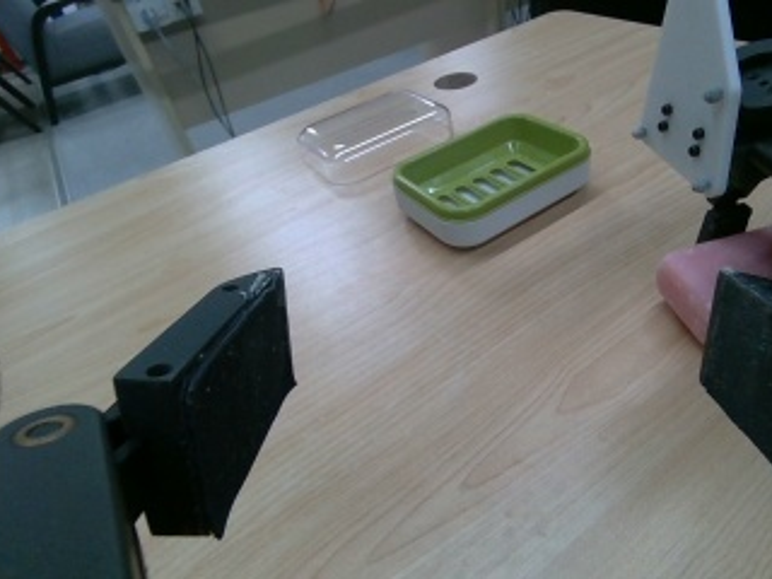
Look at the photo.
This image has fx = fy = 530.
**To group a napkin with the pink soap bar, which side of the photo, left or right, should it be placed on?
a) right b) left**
a)

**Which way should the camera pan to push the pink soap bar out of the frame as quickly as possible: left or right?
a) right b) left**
b)

